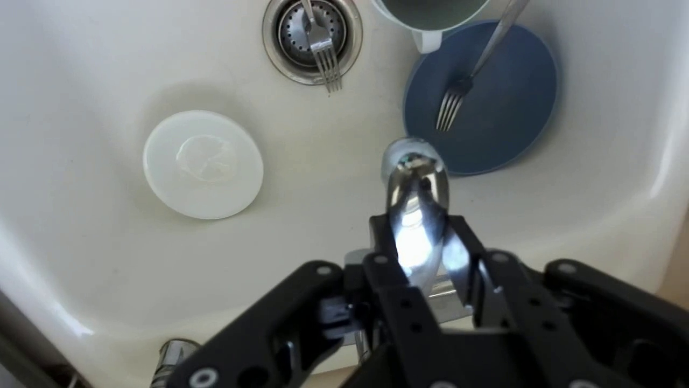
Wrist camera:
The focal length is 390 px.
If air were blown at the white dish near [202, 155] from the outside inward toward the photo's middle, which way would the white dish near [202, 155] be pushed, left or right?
right

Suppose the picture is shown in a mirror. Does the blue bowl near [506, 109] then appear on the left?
yes

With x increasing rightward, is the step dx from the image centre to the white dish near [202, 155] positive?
no

